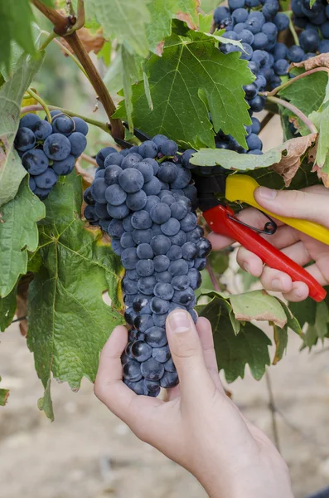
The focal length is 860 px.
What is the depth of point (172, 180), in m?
0.57
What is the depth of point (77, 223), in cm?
60.7
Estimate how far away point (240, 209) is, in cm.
68.4
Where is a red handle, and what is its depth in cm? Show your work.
Location: (260, 248)
Opposite edges: (207, 210), (325, 295)
Size in pixels = sqrt((325 - 207)**2 + (295 - 210)**2) = 145 px
Real size ~ 10.9 cm
Depth = focal length * real size / size in pixels = 860 * 10.9 / 145 = 64.6 cm
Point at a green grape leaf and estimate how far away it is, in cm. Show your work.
Location: (70, 294)
Opposite edges: (50, 417), (75, 176)
Size in pixels = sqrt((75 - 50)**2 + (417 - 176)**2) = 242 px
Real size ~ 17.2 cm
Depth = focal length * real size / size in pixels = 860 * 17.2 / 242 = 61.1 cm
